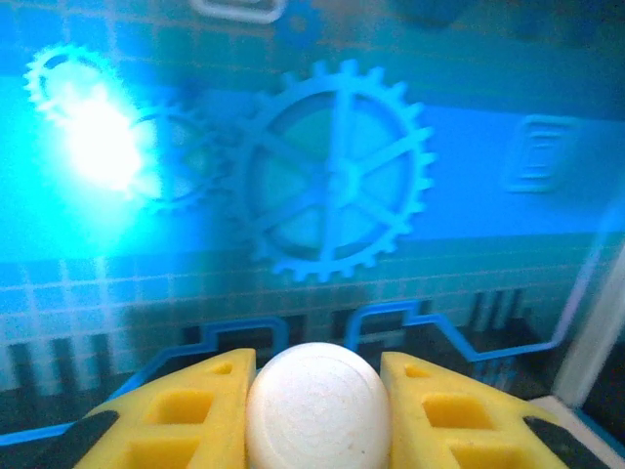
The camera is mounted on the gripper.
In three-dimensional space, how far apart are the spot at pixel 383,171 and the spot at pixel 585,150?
34.9 cm
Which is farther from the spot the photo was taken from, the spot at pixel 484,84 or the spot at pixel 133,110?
The spot at pixel 484,84
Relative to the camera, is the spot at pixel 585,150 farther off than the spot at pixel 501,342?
No
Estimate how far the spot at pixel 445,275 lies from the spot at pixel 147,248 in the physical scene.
44.3 cm
